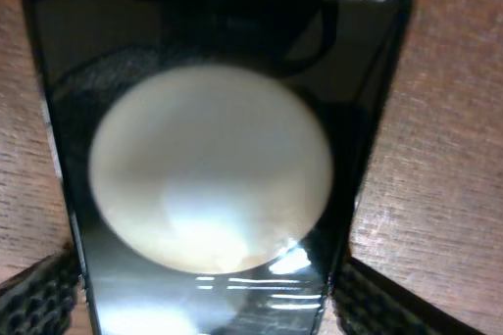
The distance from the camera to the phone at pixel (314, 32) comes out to 66 mm.
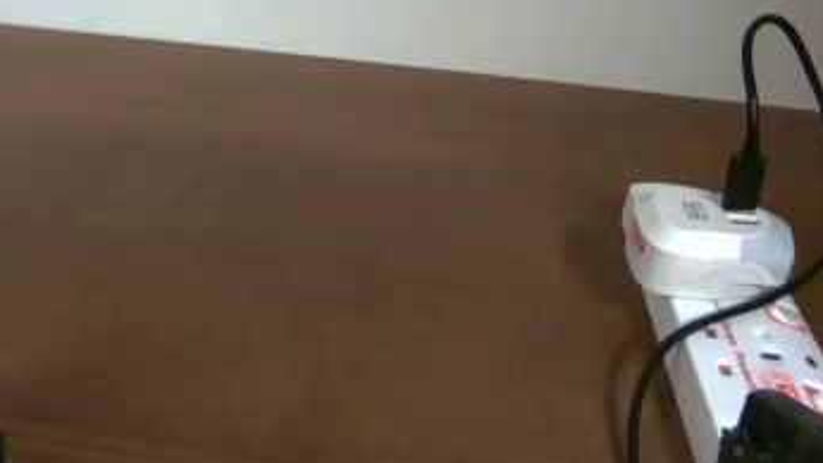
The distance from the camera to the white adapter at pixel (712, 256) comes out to 345 mm.
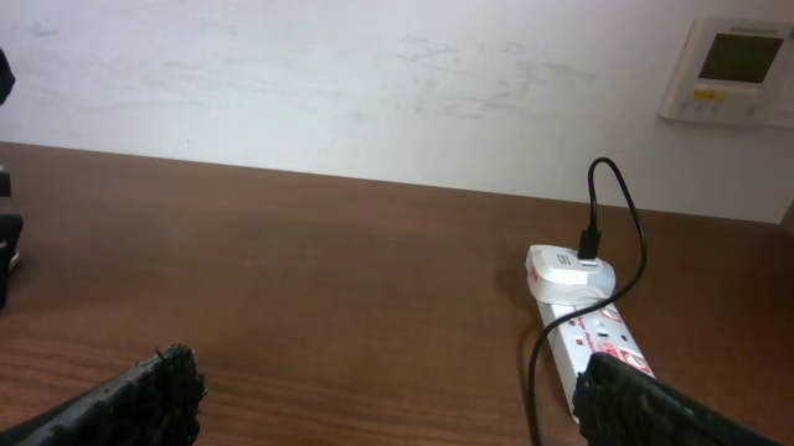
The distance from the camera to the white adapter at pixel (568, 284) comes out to 346 mm.
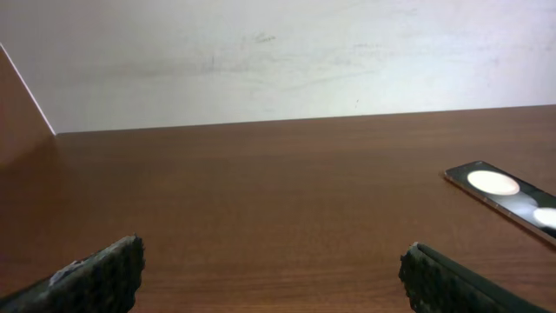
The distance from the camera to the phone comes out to 344 mm.
